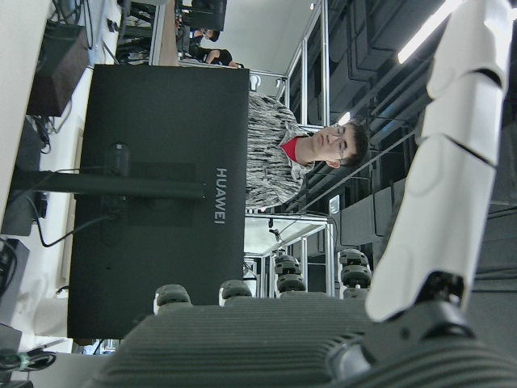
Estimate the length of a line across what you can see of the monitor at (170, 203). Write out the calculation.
Actual size ~ 30.9 cm
Edges: (76, 200), (243, 206)
Apparent size = sqrt((243 - 76)**2 + (206 - 200)**2) = 167 px
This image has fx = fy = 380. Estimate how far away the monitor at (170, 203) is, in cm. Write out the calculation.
Depth = focal length * actual size / apparent size = 380 * 30.9 / 167 = 70.3 cm
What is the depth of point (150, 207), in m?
0.694
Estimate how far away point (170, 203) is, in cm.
69.7
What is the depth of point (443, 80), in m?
0.126
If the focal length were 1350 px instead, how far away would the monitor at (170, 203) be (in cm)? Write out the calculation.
Depth = focal length * actual size / apparent size = 1350 * 30.9 / 167 = 249.8 cm
